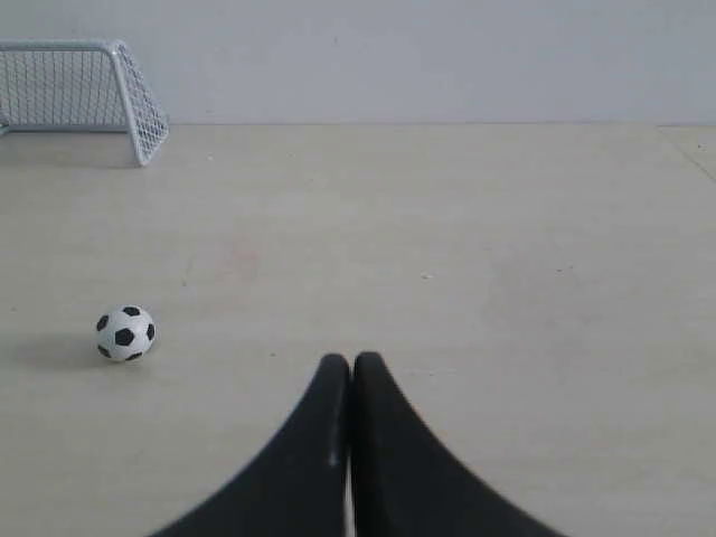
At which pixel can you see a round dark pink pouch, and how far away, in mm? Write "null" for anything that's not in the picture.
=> null
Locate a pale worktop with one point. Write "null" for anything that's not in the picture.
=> column 514, row 257
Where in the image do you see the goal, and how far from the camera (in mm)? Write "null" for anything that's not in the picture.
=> column 131, row 94, 556 millimeters
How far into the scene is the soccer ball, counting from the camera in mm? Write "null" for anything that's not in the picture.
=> 338 millimeters
